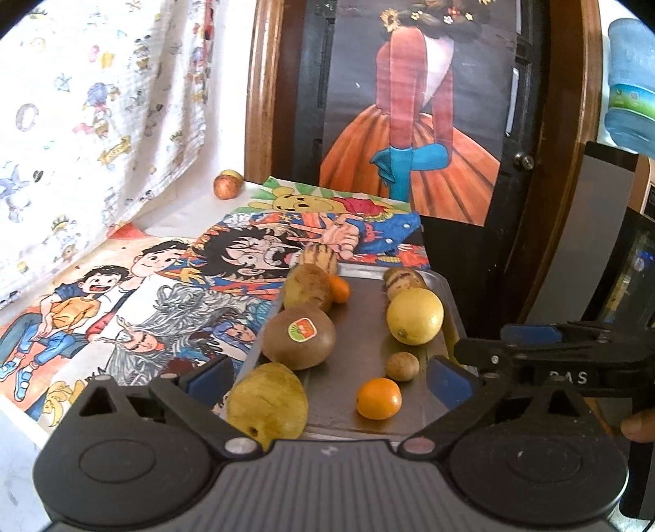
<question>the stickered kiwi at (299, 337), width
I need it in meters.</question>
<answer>Approximately 0.061 meters</answer>
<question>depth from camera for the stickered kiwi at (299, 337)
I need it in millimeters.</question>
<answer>Approximately 231 millimeters</answer>
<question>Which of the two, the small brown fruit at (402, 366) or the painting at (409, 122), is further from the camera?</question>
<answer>The painting</answer>
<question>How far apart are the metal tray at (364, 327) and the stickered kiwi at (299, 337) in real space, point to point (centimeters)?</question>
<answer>Approximately 10.0 centimeters</answer>
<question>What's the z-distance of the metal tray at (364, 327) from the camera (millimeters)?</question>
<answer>Approximately 312 millimeters</answer>
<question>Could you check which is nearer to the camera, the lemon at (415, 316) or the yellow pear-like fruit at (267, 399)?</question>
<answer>The yellow pear-like fruit</answer>
